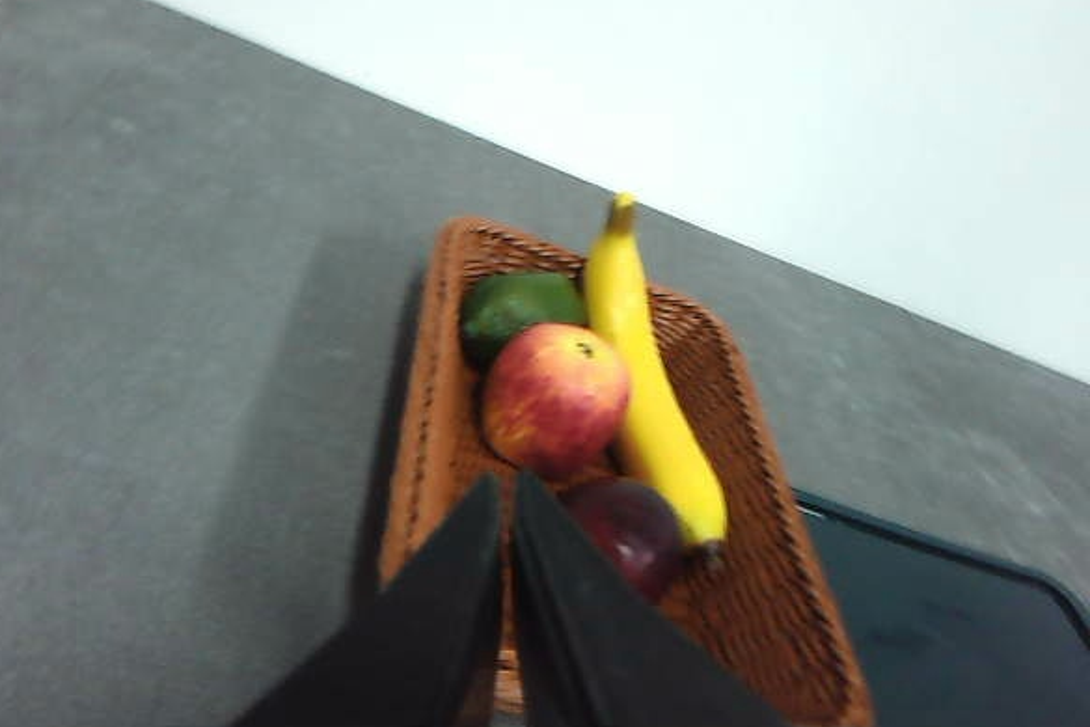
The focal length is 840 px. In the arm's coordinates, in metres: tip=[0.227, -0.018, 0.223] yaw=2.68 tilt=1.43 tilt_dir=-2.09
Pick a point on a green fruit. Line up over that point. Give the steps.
Green fruit: pixel (517, 310)
Spot straight below the gripper: below the picture
Error right in the picture ≈ 0.055 m
Error up in the picture ≈ 0.287 m
Picture right, in the arm's axes = (cos(yaw), sin(yaw)) = (cos(2.68), sin(2.68)) = (-0.895, 0.445)
Picture up, in the arm's axes = (-sin(yaw), cos(yaw)) = (-0.445, -0.895)
Move = error right * picture right + error up * picture up = 0.055 * (-0.895, 0.445) + 0.287 * (-0.445, -0.895) = (-0.177, -0.232) m
New position = tip + move = (0.227, -0.018) + (-0.177, -0.232) = (0.050, -0.250) m
Length of the move = sqrt((-0.177)^2 + (-0.232)^2) = 0.292 m
Lined up before moving (within 0.02 m)? 0.292 >= 0.02, so no
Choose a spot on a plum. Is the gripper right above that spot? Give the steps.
Plum: pixel (628, 534)
Spot straight below the gripper: below the picture
Error right in the picture ≈ 0.102 m
Error up in the picture ≈ 0.149 m
Picture right, in the arm's axes = (cos(yaw), sin(yaw)) = (cos(2.68), sin(2.68)) = (-0.895, 0.445)
Picture up, in the arm's axes = (-sin(yaw), cos(yaw)) = (-0.445, -0.895)
Move = error right * picture right + error up * picture up = 0.102 * (-0.895, 0.445) + 0.149 * (-0.445, -0.895) = (-0.158, -0.088) m
New position = tip + move = (0.227, -0.018) + (-0.158, -0.088) = (0.069, -0.106) m
Length of the move = sqrt((-0.158)^2 + (-0.088)^2) = 0.181 m
Lined up (within 0.02 m)? 0.181 >= 0.02, so no
